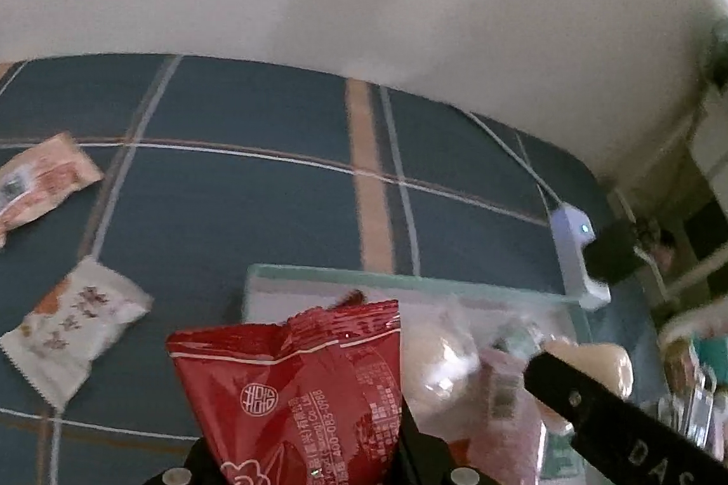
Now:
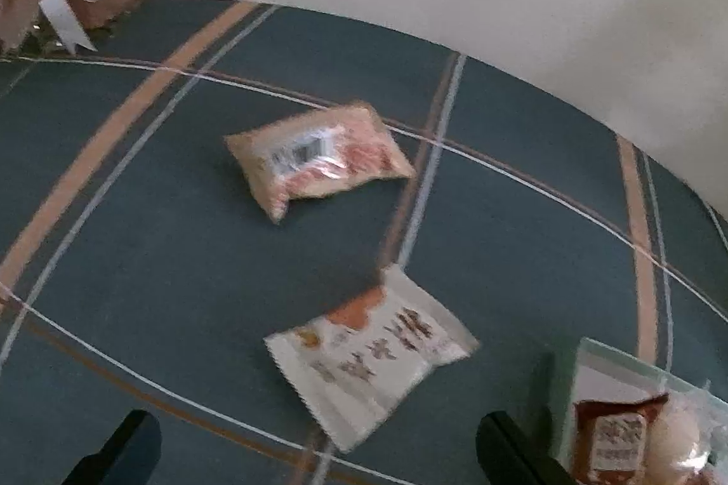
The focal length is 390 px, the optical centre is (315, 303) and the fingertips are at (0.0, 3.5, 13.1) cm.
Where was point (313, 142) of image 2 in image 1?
[16, 179]
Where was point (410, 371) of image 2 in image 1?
[94, 334]
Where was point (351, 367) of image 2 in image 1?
[51, 343]
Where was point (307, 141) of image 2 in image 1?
[12, 180]
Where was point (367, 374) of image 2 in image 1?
[63, 345]
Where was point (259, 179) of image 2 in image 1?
out of view
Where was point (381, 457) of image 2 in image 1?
[98, 412]
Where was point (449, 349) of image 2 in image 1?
[125, 309]
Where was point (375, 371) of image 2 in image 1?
[68, 341]
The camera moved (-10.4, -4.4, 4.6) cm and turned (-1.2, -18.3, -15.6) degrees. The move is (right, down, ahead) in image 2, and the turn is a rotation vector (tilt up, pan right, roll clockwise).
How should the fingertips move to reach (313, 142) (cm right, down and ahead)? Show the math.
Match in image 1: (16, 179)
Lens distortion: too large to triangulate
Depth by eye ~ 20.4 cm
Right of the camera ~ -0.1 cm
Down from the camera ~ -8.9 cm
Offset = (right, down, depth) - fingertips = (-0.1, -8.9, 20.4) - (0.0, 3.5, 13.1) = (-0.1, -12.4, 7.3) cm
Between the fingers? no
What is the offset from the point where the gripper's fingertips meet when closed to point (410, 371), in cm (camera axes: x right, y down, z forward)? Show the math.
Match in image 1: (94, 334)
Lens distortion: too large to triangulate
Depth by eye ~ 18.2 cm
Right of the camera ~ 4.6 cm
Down from the camera ~ 3.3 cm
Offset = (right, down, depth) - fingertips = (4.6, 3.3, 18.2) - (0.0, 3.5, 13.1) = (4.6, -0.2, 5.1) cm
Between the fingers? no
